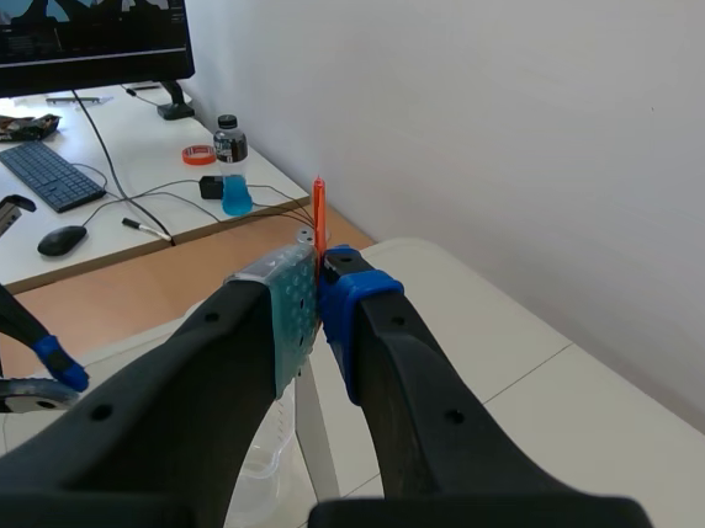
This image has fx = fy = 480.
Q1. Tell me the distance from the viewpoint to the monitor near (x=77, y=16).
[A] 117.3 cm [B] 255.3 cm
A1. [A]

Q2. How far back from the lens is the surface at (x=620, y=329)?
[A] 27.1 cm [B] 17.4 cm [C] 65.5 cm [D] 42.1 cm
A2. [C]

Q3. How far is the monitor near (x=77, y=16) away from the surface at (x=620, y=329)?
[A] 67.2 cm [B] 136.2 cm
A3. [B]

